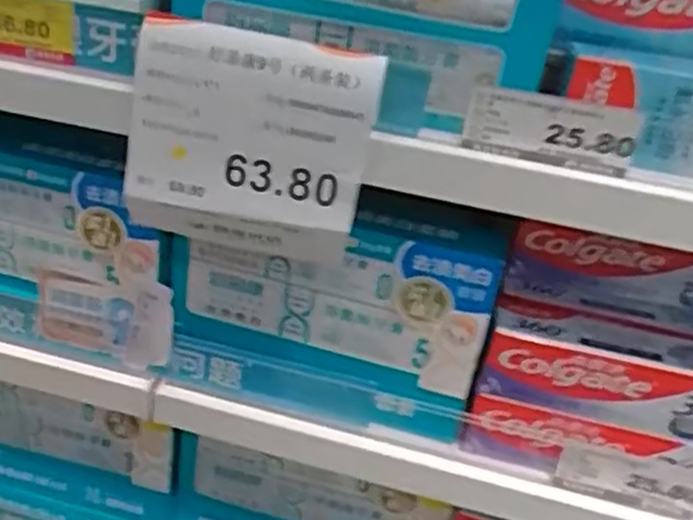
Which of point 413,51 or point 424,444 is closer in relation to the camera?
point 413,51

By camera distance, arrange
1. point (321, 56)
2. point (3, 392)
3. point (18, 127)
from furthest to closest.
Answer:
point (3, 392), point (18, 127), point (321, 56)

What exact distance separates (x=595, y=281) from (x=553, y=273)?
2.8cm

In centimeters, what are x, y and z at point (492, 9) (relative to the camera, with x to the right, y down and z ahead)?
(7.8, -13.6, 41.8)

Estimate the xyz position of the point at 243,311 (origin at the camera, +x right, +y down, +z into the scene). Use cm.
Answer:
(-7.4, 3.7, 54.7)

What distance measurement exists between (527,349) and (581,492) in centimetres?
11.2

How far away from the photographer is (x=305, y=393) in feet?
1.82

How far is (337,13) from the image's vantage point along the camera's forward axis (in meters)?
0.43

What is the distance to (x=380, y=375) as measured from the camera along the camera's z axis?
0.54 m

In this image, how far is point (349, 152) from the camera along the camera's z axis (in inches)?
17.07

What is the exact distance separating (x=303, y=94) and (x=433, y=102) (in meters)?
0.08

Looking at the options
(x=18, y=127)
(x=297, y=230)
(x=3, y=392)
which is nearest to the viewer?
(x=297, y=230)

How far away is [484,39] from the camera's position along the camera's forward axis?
42.7 centimetres

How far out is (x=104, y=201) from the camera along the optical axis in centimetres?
51.1

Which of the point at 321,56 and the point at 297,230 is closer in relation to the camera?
the point at 321,56

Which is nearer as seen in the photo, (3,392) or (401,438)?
(401,438)

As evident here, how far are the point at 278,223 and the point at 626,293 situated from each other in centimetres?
26.5

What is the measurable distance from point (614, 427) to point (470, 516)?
13.0 cm

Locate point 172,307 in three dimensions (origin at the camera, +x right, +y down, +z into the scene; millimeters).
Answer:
(-125, 34, 540)

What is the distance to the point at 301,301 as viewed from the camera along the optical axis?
0.53 meters

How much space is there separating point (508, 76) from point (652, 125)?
8.2 cm

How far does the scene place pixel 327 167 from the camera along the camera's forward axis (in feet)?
1.44

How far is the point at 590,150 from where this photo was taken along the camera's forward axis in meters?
0.43
